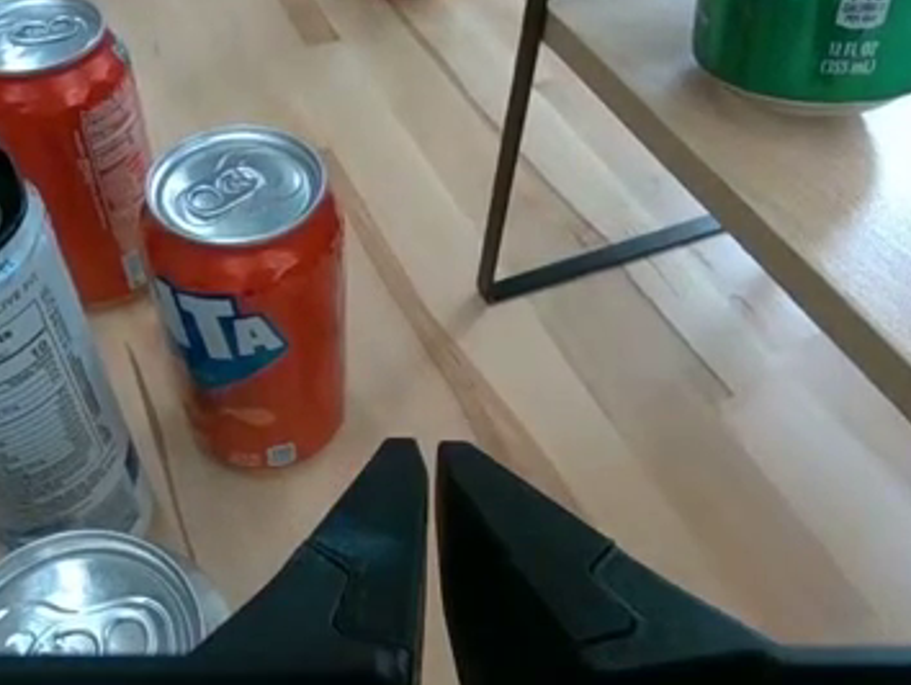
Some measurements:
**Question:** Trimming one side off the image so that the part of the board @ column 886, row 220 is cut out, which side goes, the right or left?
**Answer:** Right

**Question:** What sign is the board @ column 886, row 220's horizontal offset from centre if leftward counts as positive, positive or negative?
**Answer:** Negative

